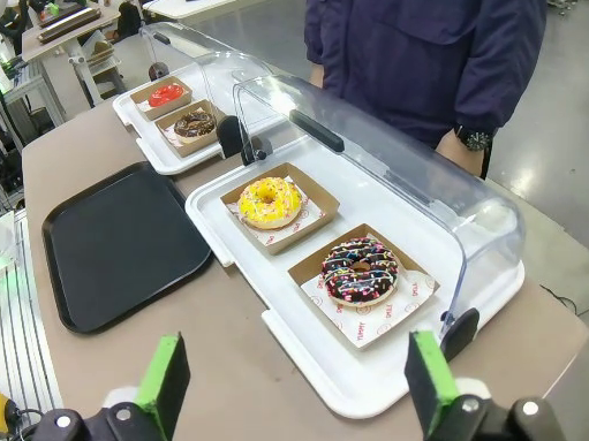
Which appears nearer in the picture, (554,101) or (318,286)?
(318,286)

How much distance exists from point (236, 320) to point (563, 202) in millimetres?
1499

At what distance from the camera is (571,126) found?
174.5 centimetres

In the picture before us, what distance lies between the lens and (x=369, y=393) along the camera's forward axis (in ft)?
1.274

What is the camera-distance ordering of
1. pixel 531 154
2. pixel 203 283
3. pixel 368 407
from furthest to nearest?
pixel 531 154 > pixel 203 283 > pixel 368 407

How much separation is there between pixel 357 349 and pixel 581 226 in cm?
140.0

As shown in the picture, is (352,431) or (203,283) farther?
(203,283)

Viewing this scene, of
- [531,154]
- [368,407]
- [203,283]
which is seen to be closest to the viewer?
[368,407]

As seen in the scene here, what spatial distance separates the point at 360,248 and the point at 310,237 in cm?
8.7

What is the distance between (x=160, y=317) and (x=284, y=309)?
0.174m

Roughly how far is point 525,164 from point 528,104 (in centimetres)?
54.0

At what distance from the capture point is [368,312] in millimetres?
443

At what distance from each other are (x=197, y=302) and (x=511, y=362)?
0.391m

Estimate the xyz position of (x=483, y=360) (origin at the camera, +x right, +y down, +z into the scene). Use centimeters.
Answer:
(19.5, 14.3, 38.6)

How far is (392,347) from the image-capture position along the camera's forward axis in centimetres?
41.3

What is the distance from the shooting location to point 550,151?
1.668 m

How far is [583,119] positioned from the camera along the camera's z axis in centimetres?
176.0

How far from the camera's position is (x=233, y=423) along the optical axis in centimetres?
41.3

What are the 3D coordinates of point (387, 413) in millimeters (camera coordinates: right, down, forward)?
(94, 191, 381)

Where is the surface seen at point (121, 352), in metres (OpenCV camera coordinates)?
(-0.228, 0.177, 0.509)

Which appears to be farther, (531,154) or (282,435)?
(531,154)

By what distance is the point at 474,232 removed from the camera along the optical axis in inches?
12.38

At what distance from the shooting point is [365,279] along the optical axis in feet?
1.510
